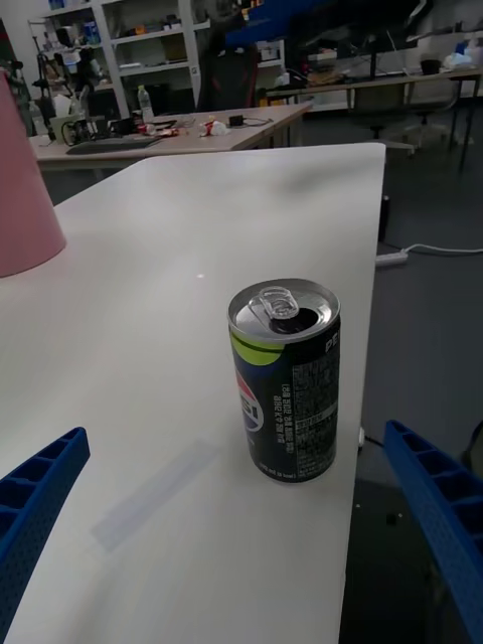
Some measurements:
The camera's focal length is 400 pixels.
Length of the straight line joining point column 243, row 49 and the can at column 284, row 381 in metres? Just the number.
3.23
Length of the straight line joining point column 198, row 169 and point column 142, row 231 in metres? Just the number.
0.35
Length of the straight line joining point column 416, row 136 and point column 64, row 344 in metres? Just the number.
4.52
